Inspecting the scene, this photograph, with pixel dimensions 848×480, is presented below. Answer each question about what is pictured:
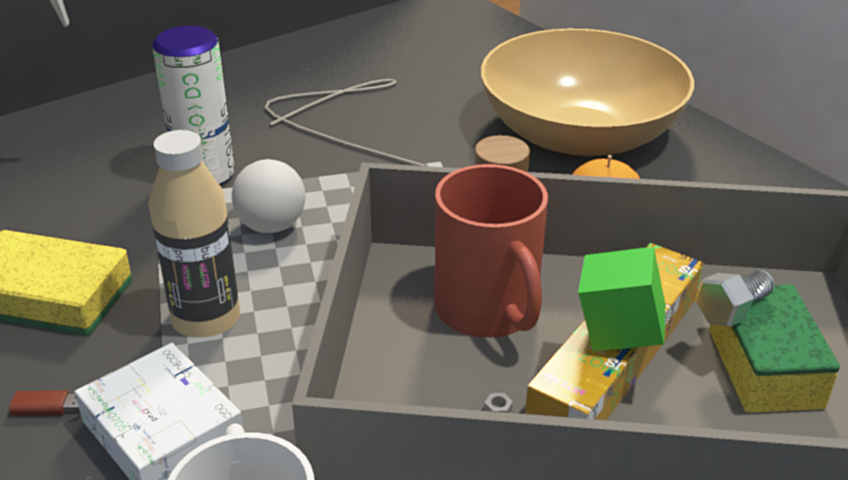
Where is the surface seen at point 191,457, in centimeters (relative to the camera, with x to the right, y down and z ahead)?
(-11.5, 10.8, 50.2)

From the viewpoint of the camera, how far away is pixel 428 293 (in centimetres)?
76.9

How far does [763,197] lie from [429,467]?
0.34 meters

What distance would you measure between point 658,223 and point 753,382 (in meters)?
0.17

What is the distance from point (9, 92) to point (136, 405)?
52.7cm

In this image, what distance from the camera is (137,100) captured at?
3.348 ft

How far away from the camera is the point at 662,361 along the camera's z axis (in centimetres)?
71.0

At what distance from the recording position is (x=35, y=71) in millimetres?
1038

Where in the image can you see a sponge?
(778, 355)

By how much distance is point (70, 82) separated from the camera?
3.498 feet

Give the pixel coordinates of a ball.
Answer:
(268,196)

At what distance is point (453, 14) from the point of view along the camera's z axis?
119.1cm

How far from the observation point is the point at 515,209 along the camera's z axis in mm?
745

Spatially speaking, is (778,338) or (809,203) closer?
(778,338)

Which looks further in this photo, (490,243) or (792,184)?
(792,184)

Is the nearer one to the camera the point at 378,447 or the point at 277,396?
the point at 378,447

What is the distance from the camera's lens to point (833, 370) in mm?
650

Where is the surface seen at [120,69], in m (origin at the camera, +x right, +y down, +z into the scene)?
(-0.328, -0.184, 1.093)

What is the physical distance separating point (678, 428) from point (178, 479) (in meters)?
0.27
